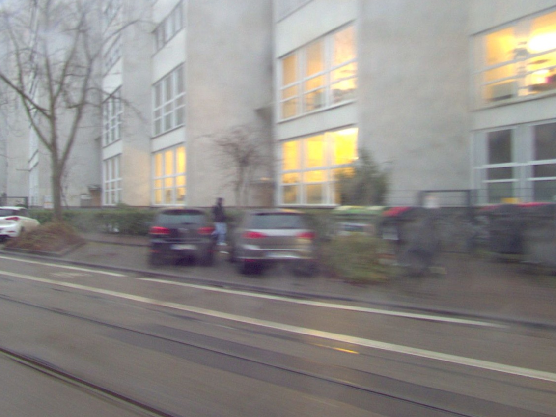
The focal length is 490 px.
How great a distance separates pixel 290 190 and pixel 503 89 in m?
9.81

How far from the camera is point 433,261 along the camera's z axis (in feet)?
28.8

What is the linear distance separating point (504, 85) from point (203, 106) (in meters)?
12.1

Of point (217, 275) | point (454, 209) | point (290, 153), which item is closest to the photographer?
point (217, 275)

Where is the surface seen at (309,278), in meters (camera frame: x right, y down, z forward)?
(0.62, 1.44, 10.62)

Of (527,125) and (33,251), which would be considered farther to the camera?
(527,125)

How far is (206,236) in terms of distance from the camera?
12114mm

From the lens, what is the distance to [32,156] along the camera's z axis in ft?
119

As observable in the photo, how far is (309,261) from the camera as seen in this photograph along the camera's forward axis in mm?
10599

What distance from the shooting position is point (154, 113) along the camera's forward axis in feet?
87.3

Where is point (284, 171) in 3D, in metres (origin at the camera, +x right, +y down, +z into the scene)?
(0.22, -1.62, 22.43)

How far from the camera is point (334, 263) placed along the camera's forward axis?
11.2 m

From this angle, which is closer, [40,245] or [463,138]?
[40,245]

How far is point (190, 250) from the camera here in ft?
38.7

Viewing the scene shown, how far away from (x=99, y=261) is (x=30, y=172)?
30.5 metres

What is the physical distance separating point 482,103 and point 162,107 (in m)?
14.7

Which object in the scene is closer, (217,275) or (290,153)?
(217,275)

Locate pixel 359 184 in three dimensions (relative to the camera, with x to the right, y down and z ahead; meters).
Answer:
(2.56, -0.76, 16.34)

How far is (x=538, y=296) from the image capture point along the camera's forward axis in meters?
8.77

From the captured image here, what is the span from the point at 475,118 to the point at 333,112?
18.8 ft

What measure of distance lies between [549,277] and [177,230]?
781 centimetres

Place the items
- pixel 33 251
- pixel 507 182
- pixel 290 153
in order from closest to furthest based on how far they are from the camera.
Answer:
pixel 33 251
pixel 507 182
pixel 290 153

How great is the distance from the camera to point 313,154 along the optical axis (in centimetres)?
2359
